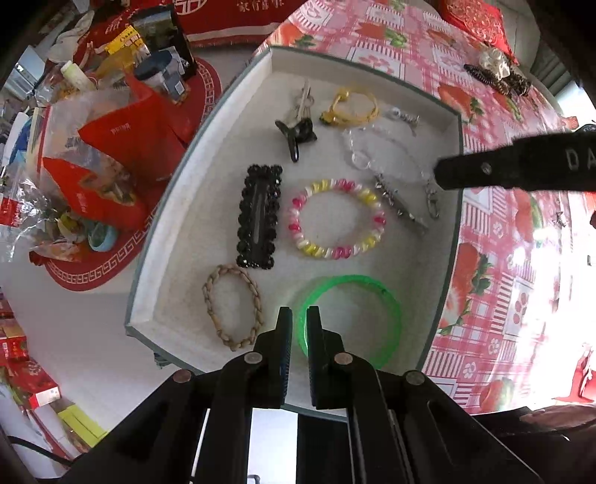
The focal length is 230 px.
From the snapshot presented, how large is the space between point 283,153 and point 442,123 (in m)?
0.172

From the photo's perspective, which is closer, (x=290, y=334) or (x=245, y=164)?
(x=290, y=334)

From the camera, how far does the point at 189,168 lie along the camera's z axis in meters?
0.150

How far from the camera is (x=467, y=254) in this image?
0.567ft

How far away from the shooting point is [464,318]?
0.167m

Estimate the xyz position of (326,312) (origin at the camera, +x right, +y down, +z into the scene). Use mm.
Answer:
(18, 41, 158)

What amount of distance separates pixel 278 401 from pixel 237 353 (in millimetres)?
99

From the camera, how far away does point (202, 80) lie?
0.420 m

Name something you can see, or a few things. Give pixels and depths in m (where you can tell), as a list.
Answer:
- yellow cord bracelet (354, 108)
- black beaded hair clip (259, 216): 0.159 m
- tan braided bracelet (231, 305)
- clear chain (373, 145)
- green bangle (392, 307)
- strawberry-print tablecloth (410, 45)

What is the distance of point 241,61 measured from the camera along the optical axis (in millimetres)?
453

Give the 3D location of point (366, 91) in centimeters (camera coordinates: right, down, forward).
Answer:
(6.7, -16.4, 18.2)

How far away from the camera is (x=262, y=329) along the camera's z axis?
15.6 cm

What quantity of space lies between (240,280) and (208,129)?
121 millimetres

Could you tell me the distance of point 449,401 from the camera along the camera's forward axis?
51 mm

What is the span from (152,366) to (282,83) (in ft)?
3.057

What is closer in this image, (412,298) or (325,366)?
(325,366)

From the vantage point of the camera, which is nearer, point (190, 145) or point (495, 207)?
point (190, 145)

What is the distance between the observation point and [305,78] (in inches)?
7.34
